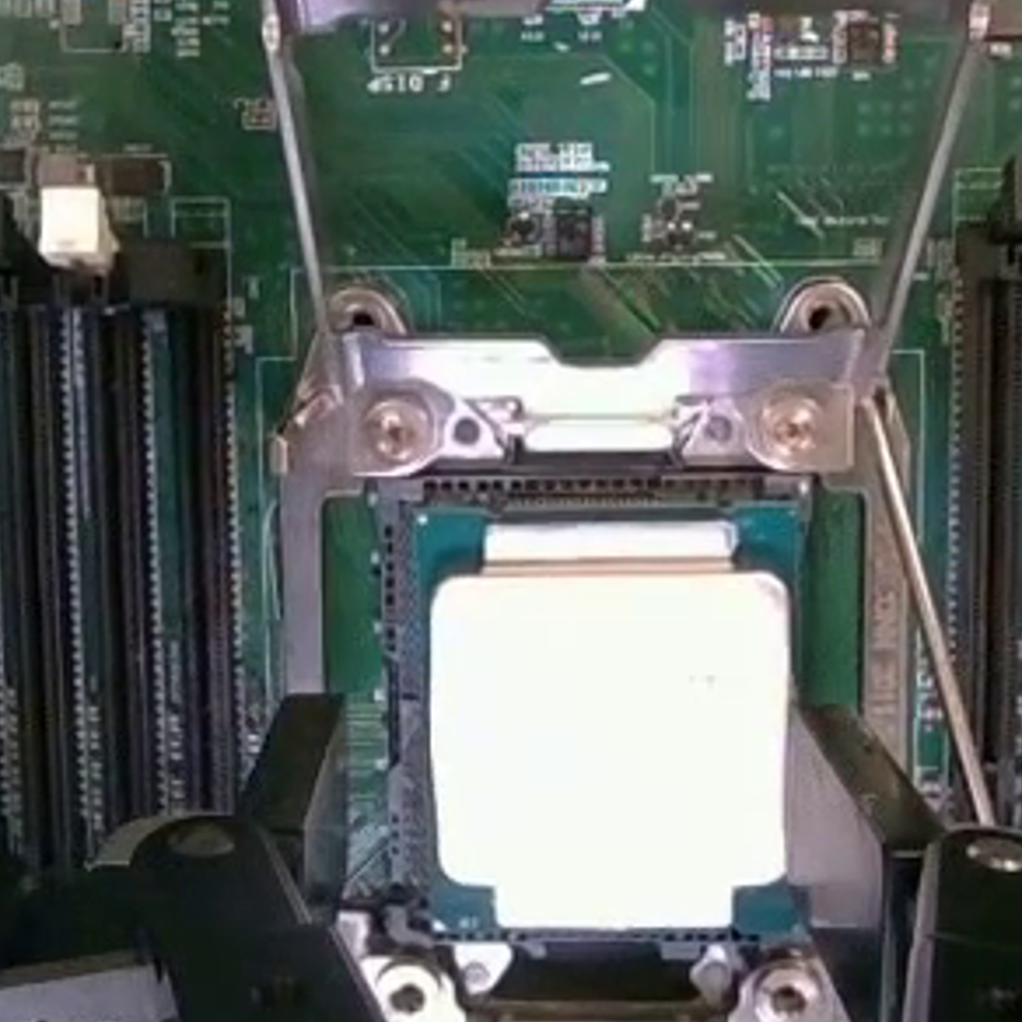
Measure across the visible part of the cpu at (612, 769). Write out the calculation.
Physical size ≈ 4.9 cm
Opposite edges: (612, 523), (612, 929)
Size in pixels = 929 - 523 = 406 px
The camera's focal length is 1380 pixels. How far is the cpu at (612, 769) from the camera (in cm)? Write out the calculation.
Depth = focal length × physical size / size in pixels = 1380 × 4.9 / 406 = 16.7 cm
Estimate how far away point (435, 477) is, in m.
0.164
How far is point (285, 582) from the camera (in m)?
0.169
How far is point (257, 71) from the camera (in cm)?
16.5
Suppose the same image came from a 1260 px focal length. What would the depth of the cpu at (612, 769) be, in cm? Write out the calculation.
Depth = focal length × physical size / size in pixels = 1260 × 4.9 / 406 = 15.2 cm
